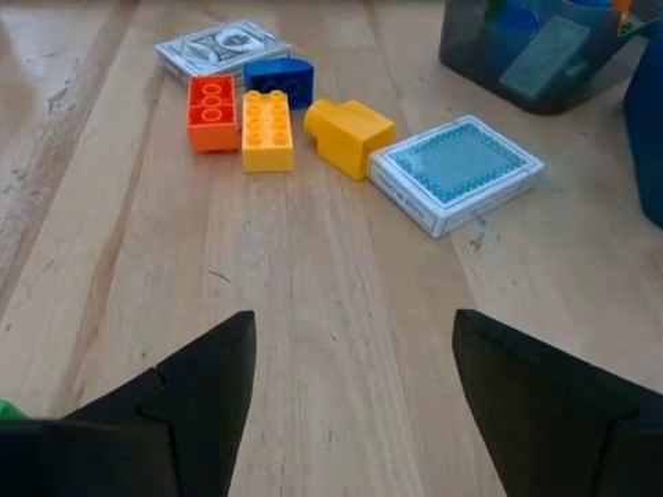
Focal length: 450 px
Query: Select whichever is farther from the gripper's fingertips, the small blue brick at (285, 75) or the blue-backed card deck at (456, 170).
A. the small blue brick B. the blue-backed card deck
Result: A
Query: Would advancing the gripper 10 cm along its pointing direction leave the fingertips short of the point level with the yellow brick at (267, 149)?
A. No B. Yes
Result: B
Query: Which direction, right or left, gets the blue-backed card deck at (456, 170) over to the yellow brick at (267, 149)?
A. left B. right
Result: A
